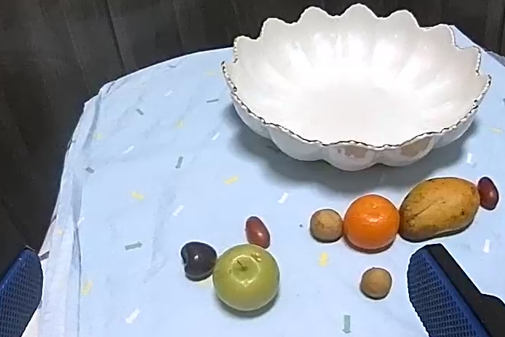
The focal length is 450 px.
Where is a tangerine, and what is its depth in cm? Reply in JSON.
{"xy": [373, 217], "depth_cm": 33.0}
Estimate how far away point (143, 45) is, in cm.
68.8
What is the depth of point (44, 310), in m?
0.323
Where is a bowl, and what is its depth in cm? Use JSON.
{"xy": [357, 89], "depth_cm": 52.7}
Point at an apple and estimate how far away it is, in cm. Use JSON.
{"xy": [244, 270], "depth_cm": 29.9}
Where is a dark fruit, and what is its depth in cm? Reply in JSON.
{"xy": [199, 257], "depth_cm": 33.6}
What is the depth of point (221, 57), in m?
0.641
